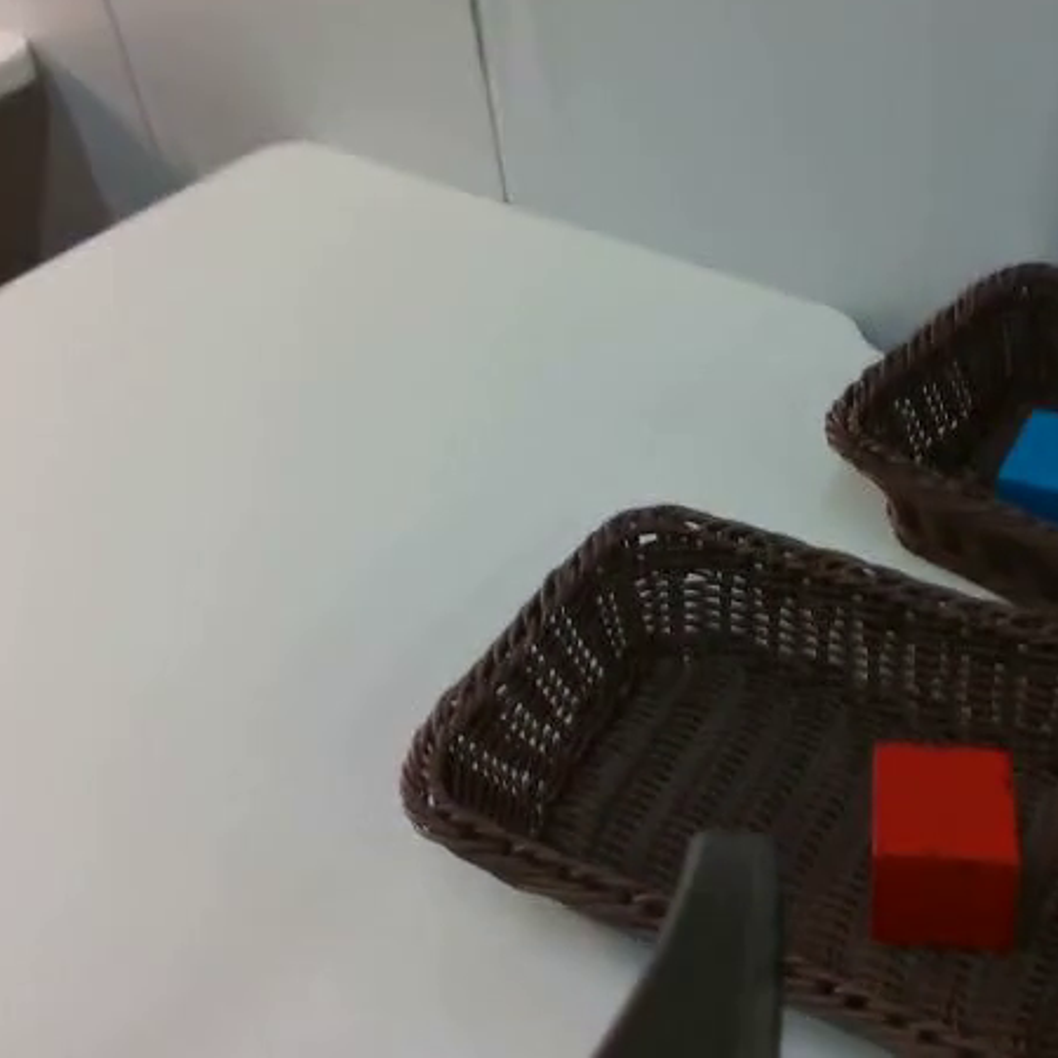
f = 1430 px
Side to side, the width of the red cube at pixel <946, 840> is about 4.9 centimetres.
